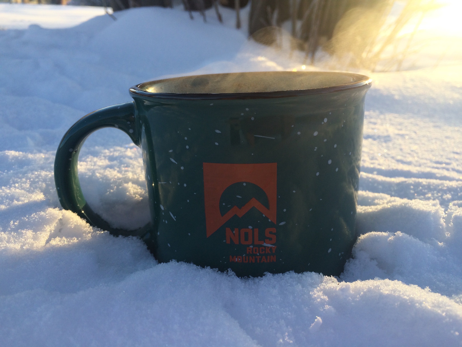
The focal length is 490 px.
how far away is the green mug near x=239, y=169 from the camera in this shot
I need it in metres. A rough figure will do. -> Approx. 0.19 m.
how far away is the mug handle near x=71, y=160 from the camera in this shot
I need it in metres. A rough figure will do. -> Approx. 0.23 m.
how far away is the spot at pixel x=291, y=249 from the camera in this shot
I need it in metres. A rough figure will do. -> Approx. 0.20 m.
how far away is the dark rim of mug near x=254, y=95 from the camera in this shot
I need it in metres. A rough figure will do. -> Approx. 0.18 m.
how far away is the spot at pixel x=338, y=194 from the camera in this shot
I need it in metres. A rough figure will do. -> Approx. 0.20 m.
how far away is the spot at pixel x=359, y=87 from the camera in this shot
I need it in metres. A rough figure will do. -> Approx. 0.19 m.
